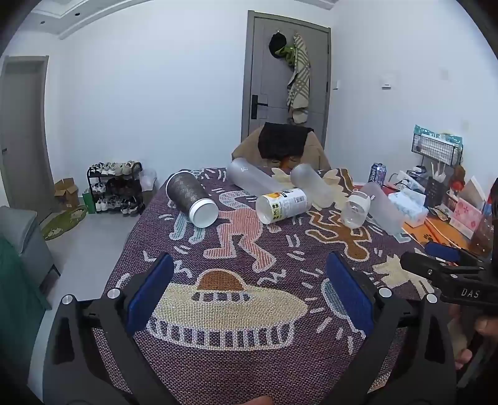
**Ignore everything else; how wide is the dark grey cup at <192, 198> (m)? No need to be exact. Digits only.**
0.07

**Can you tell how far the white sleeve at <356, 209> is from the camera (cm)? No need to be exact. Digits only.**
38

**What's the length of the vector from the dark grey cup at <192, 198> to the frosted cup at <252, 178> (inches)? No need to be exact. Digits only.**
8

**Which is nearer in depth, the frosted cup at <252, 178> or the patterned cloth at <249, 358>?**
patterned cloth

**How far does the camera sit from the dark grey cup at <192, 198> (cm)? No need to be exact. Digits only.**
38

